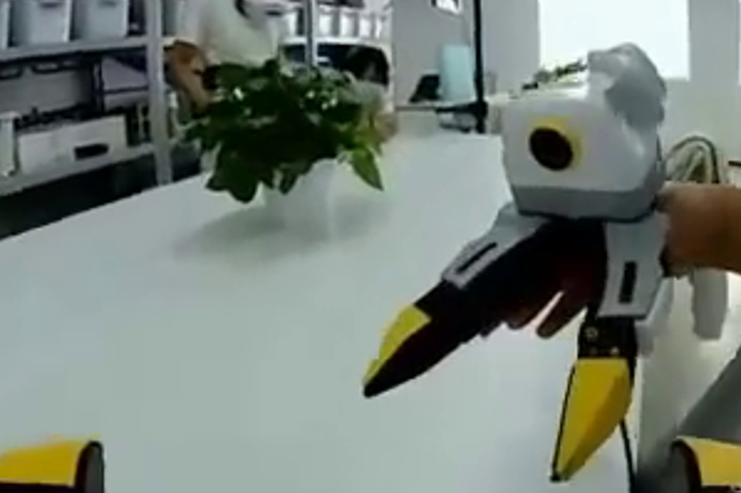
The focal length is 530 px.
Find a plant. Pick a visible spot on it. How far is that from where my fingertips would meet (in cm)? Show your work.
Where the fingertips would meet: pixel (424, 457), depth: about 11.6 cm
Plant: pixel (273, 120), depth: about 81.7 cm
Forward = object depth - fingertip depth = 81.7 - 11.6 = 70.1 cm
Right of the fingertips: about -22.2 cm
Down from the fingertips: about -20.5 cm
Straight-line distance = sqrt(forward^2 + right^2 + down^2) = sqrt(70.1^2 + (-22.2)^2 + (-20.5)^2) = 76.3 cm
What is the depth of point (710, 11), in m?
4.855
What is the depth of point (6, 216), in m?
2.195
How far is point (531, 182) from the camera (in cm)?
25.9
